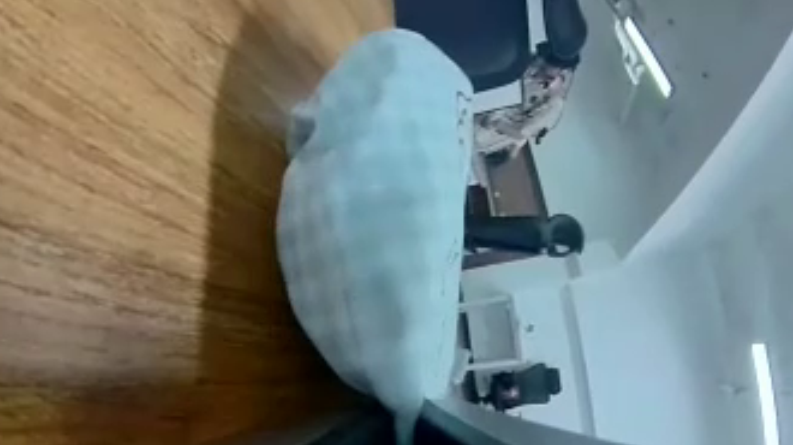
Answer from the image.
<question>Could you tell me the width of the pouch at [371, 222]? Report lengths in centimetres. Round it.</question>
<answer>Roughly 6 centimetres.</answer>
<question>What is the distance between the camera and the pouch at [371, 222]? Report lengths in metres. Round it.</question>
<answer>0.11 metres.</answer>
